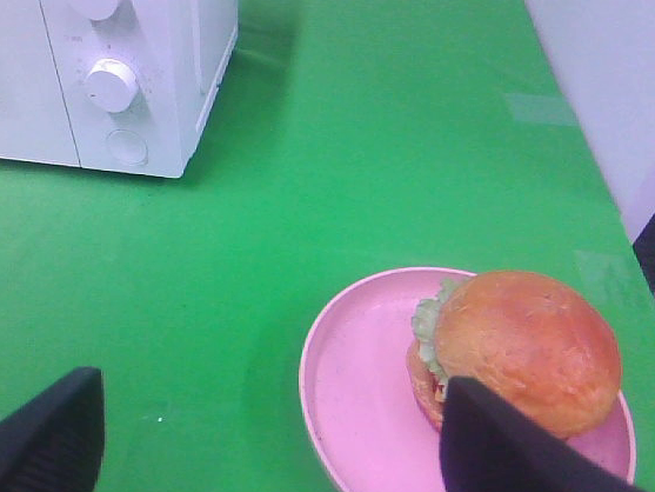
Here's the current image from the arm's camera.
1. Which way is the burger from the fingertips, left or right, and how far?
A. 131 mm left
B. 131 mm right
B.
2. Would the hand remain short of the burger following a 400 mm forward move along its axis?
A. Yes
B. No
B.
